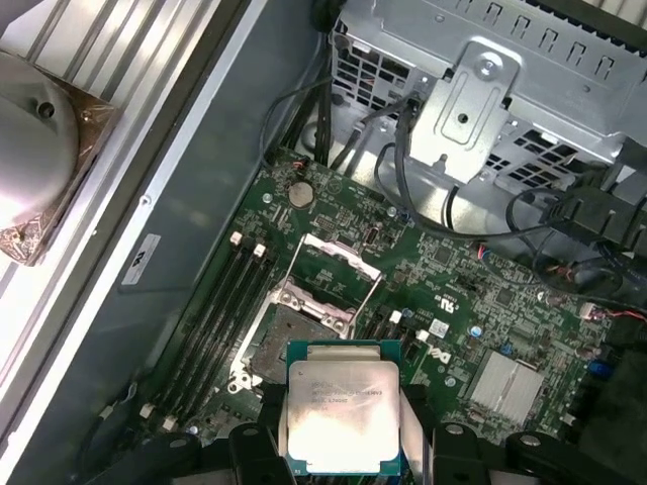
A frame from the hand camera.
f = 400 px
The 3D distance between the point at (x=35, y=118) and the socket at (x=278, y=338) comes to 25.3 cm.
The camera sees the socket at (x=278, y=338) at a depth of 31.4 cm.
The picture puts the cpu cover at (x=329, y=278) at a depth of 31.9 cm.
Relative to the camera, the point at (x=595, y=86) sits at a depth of 24.2 cm.
